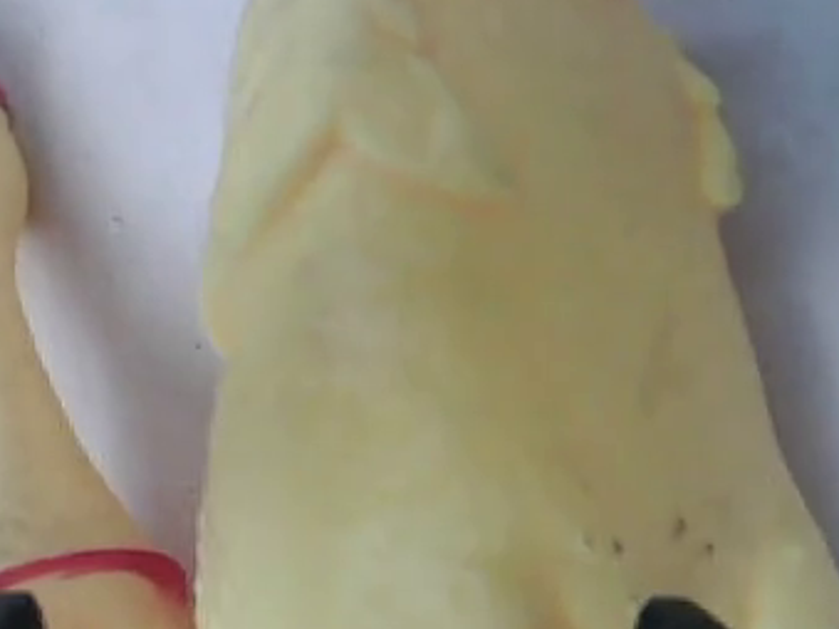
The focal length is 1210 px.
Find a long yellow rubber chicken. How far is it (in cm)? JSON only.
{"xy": [493, 424], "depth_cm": 13.4}
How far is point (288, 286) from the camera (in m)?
0.140
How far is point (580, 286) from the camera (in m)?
0.144
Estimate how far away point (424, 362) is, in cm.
13.4
